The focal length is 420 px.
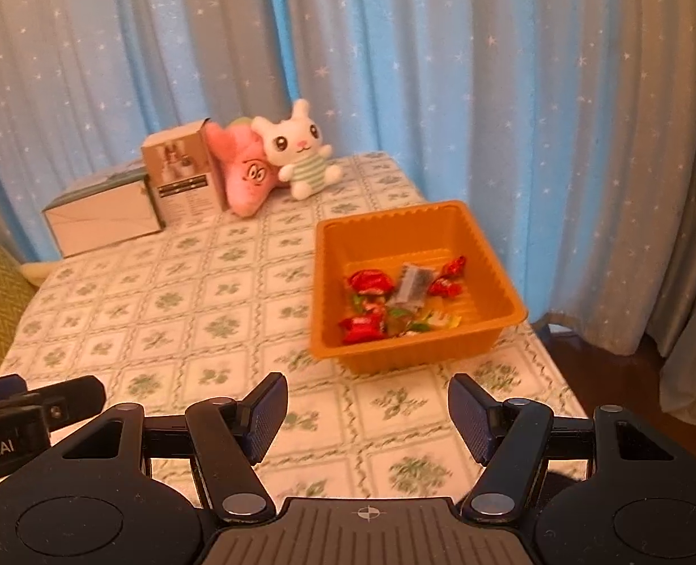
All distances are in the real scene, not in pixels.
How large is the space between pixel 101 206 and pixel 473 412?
2.959 ft

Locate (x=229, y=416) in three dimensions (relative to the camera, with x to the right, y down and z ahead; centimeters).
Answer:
(-2.7, 3.1, 9.2)

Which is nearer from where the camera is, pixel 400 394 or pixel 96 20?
pixel 400 394

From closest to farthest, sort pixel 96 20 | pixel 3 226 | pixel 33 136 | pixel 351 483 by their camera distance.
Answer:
pixel 351 483 < pixel 96 20 < pixel 33 136 < pixel 3 226

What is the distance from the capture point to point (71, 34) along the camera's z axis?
2.812 feet

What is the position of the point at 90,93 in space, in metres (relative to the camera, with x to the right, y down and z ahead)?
(-0.744, -0.538, 0.970)

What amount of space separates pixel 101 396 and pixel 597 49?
1151 mm

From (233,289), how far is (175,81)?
69.4 centimetres

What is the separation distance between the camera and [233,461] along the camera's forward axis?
7.0 cm

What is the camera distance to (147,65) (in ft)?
3.211

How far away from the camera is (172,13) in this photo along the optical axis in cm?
85.9

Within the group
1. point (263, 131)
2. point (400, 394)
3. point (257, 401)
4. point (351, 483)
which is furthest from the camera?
point (263, 131)

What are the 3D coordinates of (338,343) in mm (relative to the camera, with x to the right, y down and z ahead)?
(-11, 66, 458)

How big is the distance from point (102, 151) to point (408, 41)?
0.925 metres

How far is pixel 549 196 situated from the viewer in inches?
42.83

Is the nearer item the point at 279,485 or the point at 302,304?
the point at 279,485

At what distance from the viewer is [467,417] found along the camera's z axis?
0.107m

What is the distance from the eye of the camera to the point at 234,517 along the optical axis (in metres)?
0.054

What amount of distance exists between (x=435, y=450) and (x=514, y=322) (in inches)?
5.66

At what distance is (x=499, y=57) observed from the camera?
0.845m

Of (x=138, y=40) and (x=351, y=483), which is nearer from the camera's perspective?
(x=351, y=483)

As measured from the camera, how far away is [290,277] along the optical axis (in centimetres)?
62.7

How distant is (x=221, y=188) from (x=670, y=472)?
893 millimetres
